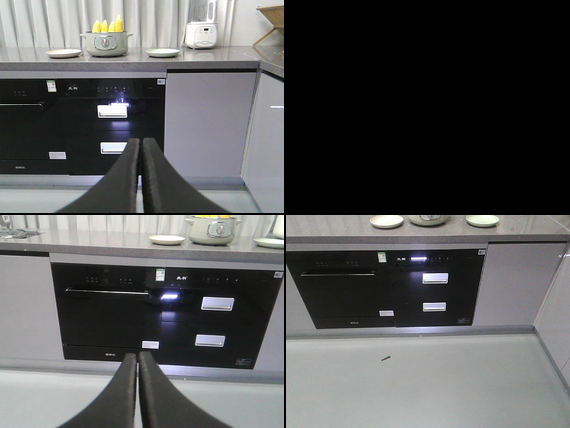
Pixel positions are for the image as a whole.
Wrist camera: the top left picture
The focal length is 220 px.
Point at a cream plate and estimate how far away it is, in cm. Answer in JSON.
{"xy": [63, 53], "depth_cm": 126.4}
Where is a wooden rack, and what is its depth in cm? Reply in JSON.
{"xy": [272, 14], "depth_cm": 145.2}
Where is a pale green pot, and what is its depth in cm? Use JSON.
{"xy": [105, 43], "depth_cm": 126.1}
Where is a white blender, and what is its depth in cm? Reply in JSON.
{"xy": [200, 29], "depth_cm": 146.3}
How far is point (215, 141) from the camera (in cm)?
128.8
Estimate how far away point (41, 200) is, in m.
1.342
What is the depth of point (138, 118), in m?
1.253
